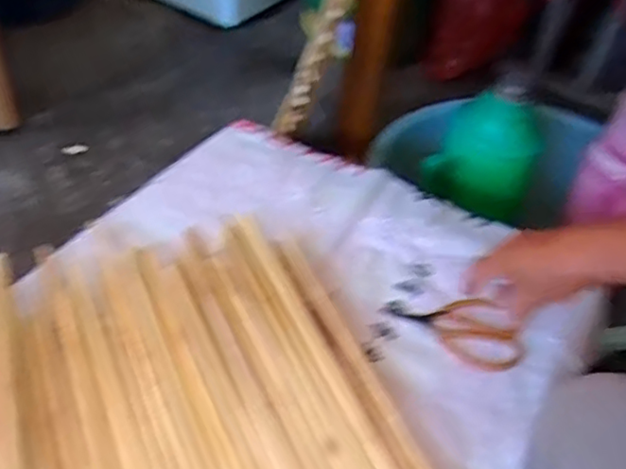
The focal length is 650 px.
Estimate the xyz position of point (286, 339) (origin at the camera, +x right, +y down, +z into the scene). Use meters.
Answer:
(-0.022, 0.088, 0.538)

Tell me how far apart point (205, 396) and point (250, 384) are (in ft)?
0.12

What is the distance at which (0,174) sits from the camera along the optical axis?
1.09 meters

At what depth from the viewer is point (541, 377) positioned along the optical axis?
53.5 cm

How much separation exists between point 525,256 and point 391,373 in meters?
0.14

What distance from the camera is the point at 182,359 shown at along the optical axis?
20.42 inches

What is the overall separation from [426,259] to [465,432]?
178 mm

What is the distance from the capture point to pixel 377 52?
2.704ft

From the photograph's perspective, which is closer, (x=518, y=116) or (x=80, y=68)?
(x=518, y=116)

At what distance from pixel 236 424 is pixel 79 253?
0.721 feet

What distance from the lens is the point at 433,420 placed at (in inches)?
20.03

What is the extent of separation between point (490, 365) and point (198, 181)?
0.35 meters

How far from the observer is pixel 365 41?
82.3 cm

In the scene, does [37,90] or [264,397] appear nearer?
[264,397]

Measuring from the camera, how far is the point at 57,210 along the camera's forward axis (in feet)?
3.43

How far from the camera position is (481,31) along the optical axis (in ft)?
4.49

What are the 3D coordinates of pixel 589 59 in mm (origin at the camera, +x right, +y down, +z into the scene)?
(576, -366, 1346)

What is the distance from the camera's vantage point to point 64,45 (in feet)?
4.55

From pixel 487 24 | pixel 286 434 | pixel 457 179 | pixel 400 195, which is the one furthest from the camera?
pixel 487 24

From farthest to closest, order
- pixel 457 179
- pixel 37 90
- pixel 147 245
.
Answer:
pixel 37 90
pixel 457 179
pixel 147 245

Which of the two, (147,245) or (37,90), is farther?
(37,90)

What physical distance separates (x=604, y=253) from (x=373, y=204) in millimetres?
264

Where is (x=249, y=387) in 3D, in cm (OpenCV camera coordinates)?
(-5.0, 12.0, 50.7)
